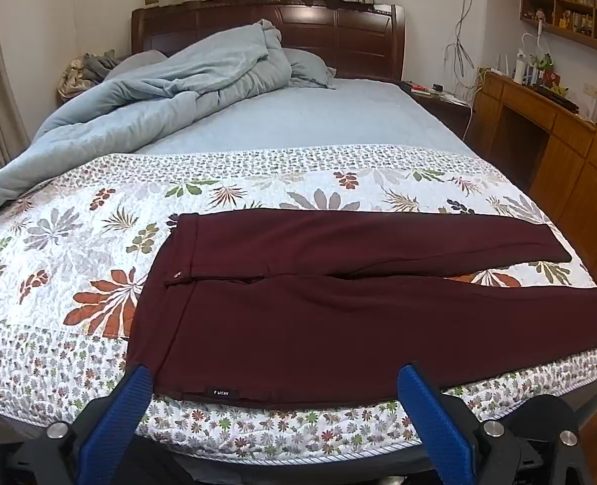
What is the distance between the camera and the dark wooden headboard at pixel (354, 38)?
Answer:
68.7 in
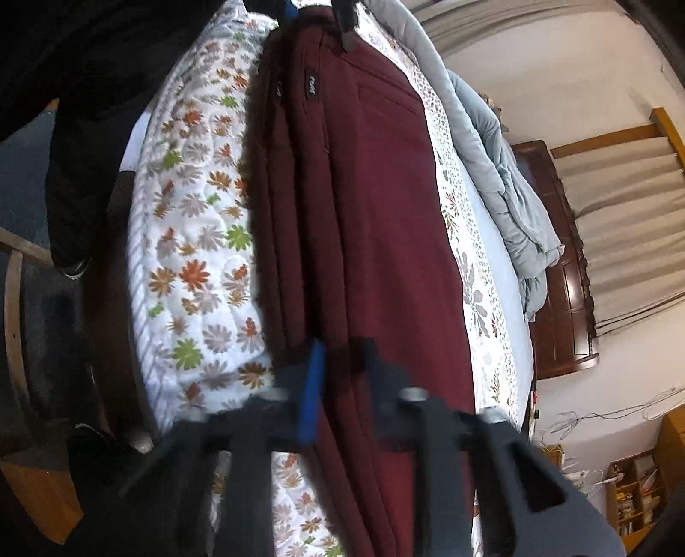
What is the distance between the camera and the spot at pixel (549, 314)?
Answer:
58.2 in
